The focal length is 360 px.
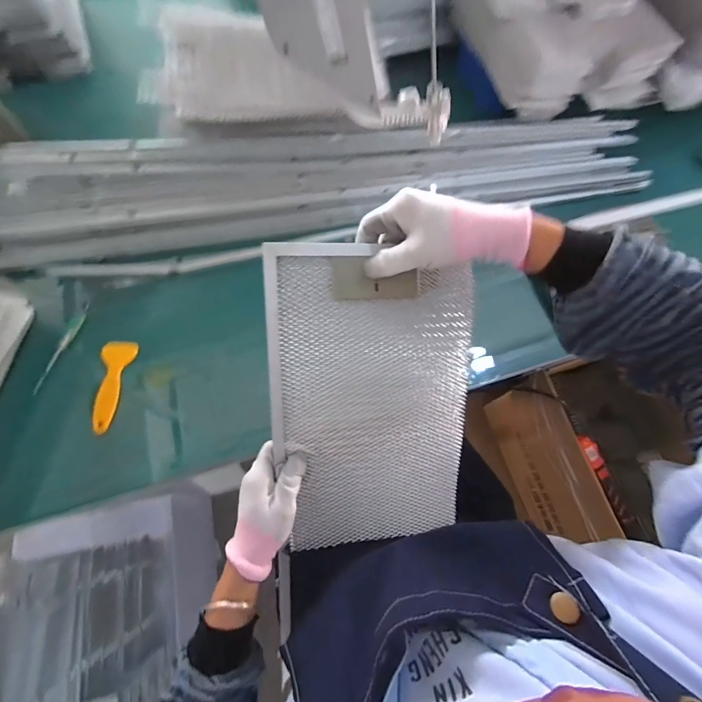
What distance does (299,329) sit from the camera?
344mm

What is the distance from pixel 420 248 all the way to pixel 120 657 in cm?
87.4

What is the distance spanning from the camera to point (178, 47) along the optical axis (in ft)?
1.906

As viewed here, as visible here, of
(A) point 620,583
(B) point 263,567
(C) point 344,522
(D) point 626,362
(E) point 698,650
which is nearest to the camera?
(E) point 698,650

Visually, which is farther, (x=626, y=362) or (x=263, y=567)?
(x=263, y=567)

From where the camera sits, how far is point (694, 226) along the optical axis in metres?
0.800

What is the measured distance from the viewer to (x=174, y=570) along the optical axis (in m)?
0.885

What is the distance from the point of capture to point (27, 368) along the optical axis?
1.838ft

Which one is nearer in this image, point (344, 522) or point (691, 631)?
point (691, 631)

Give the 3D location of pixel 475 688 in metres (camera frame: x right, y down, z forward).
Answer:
(0.069, 0.188, 0.198)

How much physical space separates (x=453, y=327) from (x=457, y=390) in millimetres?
71

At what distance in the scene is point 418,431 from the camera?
399 millimetres

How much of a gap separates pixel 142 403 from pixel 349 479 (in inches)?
26.62

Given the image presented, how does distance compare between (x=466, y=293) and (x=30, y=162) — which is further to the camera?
(x=30, y=162)

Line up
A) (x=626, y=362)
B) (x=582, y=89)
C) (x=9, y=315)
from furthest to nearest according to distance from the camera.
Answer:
(x=582, y=89), (x=9, y=315), (x=626, y=362)

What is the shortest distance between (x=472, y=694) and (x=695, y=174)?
1044mm

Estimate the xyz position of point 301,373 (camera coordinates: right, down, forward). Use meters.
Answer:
(-0.050, 0.023, 0.357)

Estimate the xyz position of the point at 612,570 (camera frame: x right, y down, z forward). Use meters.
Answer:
(0.168, 0.142, 0.229)

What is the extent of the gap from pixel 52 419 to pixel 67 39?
0.806m

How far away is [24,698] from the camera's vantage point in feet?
1.485

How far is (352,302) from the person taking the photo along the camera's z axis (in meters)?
0.347

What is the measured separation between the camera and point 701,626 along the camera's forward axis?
173 mm

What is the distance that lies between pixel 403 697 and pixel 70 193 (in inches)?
31.45
